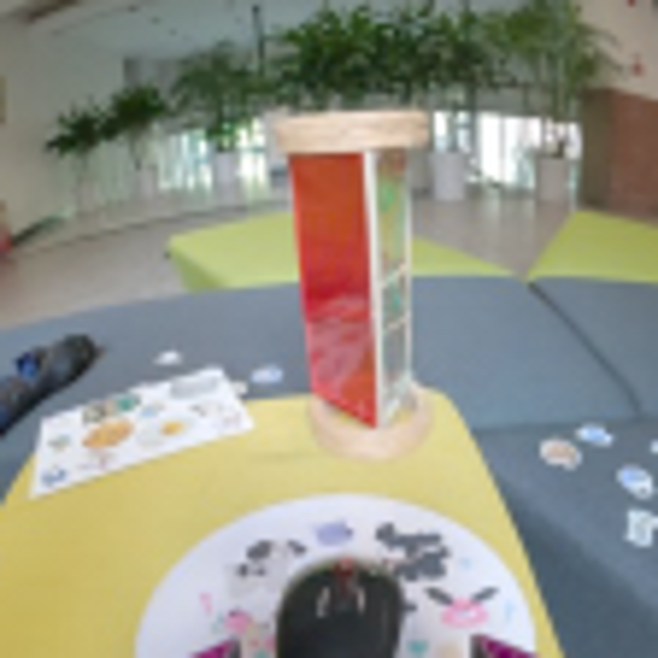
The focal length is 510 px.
Tell which is farther away: the surface at 273,308 or the surface at 202,396.
The surface at 273,308 is further away.
Depth to the surface at 472,431, please. [cm]
Somewhere near 49.5 centimetres.
camera-to-surface at 537,155 minus camera-to-surface at 267,326, in cm?
325.7 centimetres more distance.
Compare the surface at 584,326 with the surface at 543,138: which one is closer to the camera?
The surface at 584,326 is the nearer one.
How far is the surface at 537,155 away from the surface at 273,308, in cm?
Roughly 399.7 centimetres in a straight line.
Estimate the real-world distance between the surface at 543,138 and the surface at 584,326. [cm]
I get 410.2 centimetres.
